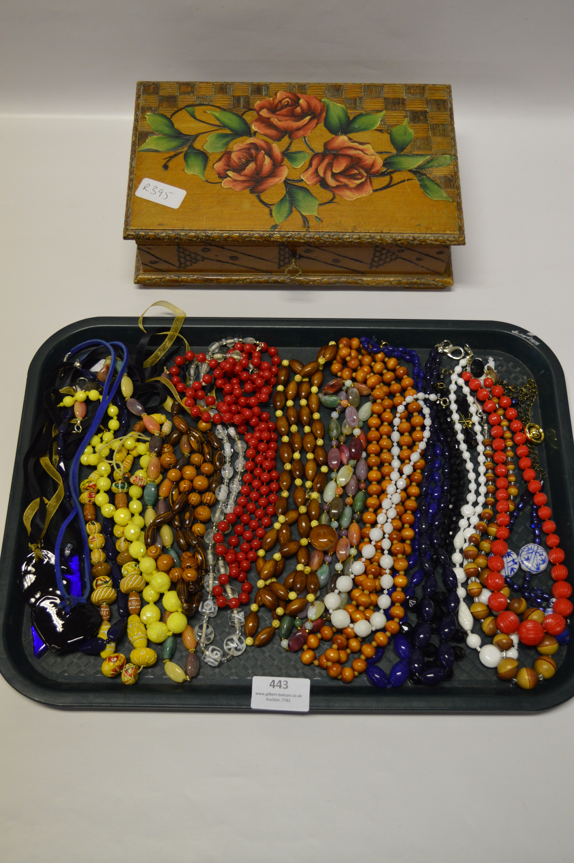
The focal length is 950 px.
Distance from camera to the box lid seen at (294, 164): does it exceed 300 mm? yes
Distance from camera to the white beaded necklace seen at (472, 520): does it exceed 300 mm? yes
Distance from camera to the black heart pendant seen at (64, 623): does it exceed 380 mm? yes
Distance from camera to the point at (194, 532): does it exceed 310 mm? yes
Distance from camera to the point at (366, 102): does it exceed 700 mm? yes
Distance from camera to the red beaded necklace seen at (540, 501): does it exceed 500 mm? yes
